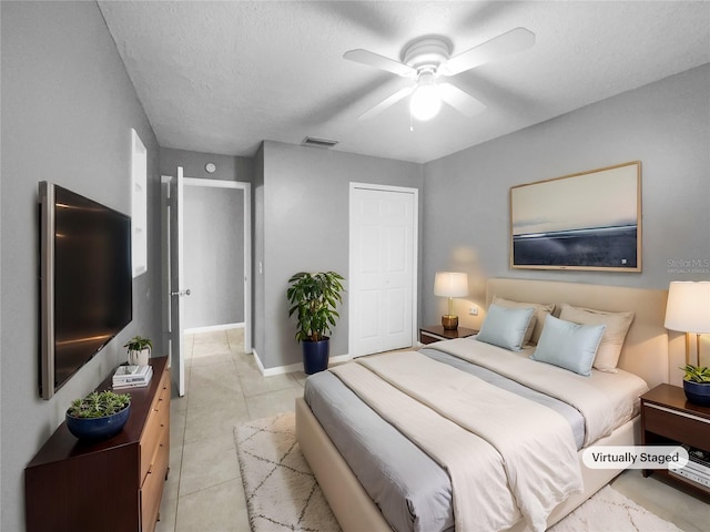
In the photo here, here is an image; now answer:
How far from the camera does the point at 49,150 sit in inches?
47.8

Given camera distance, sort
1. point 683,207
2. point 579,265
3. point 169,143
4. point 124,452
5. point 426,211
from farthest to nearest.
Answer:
point 426,211 > point 169,143 > point 579,265 > point 683,207 > point 124,452

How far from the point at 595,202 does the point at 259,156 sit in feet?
11.5

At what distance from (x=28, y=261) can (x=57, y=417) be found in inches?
25.1

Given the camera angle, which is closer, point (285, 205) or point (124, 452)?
point (124, 452)

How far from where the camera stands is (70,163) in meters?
1.40

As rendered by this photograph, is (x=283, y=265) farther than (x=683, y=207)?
Yes

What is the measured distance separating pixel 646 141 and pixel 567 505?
258cm

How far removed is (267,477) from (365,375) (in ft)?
2.91

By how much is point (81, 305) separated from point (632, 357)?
11.2 feet

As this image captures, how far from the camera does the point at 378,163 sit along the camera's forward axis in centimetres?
457

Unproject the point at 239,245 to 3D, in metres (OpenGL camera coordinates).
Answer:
(-2.12, 0.38, -6.25)

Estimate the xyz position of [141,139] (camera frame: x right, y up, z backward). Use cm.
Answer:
(-177, 105, -282)

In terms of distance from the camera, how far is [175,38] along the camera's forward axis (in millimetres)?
1995

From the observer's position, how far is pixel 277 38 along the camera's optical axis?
6.55 feet

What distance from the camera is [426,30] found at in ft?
6.31

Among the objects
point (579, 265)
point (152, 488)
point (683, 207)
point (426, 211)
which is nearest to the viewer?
point (152, 488)

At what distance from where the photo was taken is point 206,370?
412 cm

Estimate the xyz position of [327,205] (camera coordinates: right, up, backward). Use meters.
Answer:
(-0.33, 0.75, -4.21)

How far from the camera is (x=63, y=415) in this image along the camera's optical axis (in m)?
1.36

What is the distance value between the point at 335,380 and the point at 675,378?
7.73ft

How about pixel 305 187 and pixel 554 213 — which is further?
pixel 305 187

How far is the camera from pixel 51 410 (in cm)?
124
